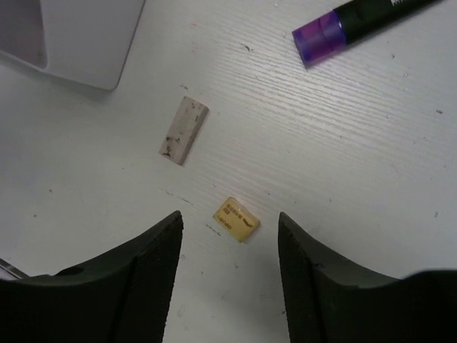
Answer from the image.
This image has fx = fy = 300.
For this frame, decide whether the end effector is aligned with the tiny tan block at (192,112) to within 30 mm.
No.
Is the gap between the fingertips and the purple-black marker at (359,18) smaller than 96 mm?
No.
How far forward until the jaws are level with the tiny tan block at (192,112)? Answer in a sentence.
Moving straight along its axis, the tool tip reaches the level of the tiny tan block at (192,112) after 119 mm.
